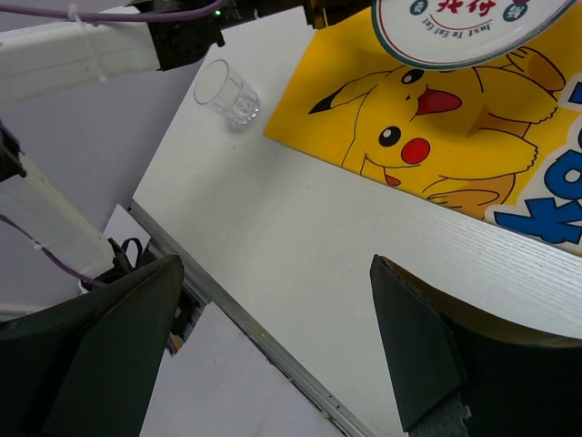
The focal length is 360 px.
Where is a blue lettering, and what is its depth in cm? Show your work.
Pixel: (548, 222)
Edge pixels: (538, 198), (538, 237)
Size in the image = 237 - 198 = 39 px
Physical size ≈ 3.8 cm
Depth = focal length × physical size / size in the image = 360 × 3.8 / 39 = 35.1 cm
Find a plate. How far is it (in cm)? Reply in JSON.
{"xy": [429, 34], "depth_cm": 34.4}
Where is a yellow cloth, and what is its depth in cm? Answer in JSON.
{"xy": [469, 138], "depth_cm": 40.1}
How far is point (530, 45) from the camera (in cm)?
38.9
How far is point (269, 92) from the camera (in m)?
0.633
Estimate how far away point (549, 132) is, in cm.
35.5
